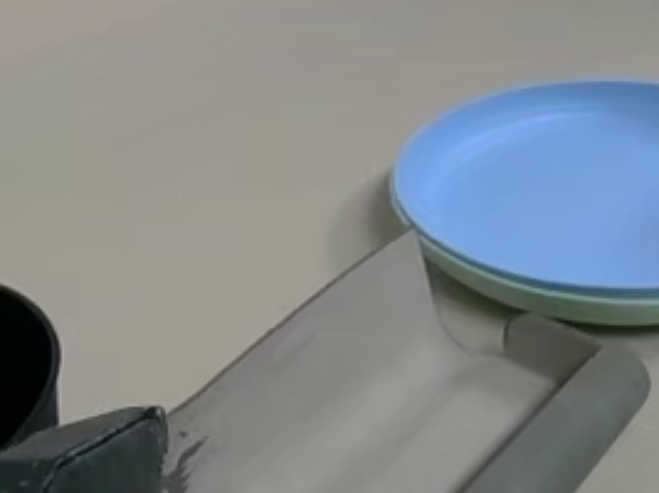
The pale green plate at (593, 306) sits 36 centimeters from the camera.
The camera sees the point at (509, 447) at a depth of 30 centimeters.
The point at (314, 378) has a depth from the camera of 34 centimeters.
Comparing how far the point at (546, 410) and the point at (176, 131) are from the camera, the nearer is the point at (546, 410).
The point at (53, 154) has a depth from the camera of 51 centimeters.
Seen from the camera, the point at (388, 464) lies at a depth of 31 centimeters.
From the look of it, the point at (492, 432) is 32 centimeters from the camera.
